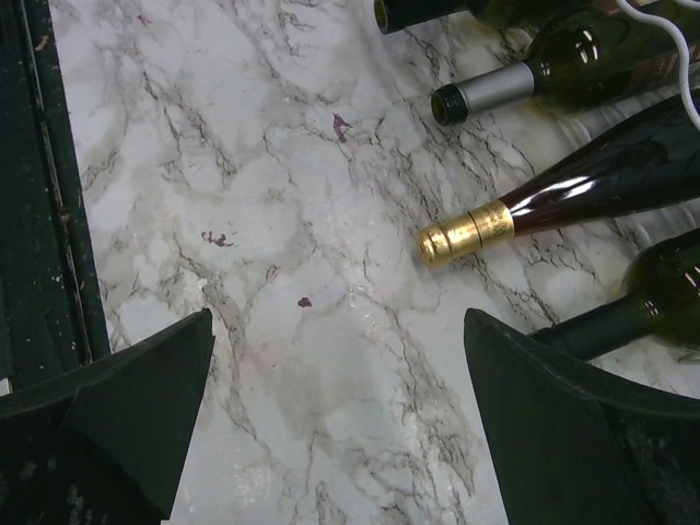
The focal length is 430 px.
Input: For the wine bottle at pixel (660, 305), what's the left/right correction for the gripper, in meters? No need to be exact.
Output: Right by 0.19 m
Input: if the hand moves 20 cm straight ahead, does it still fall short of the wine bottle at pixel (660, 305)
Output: No
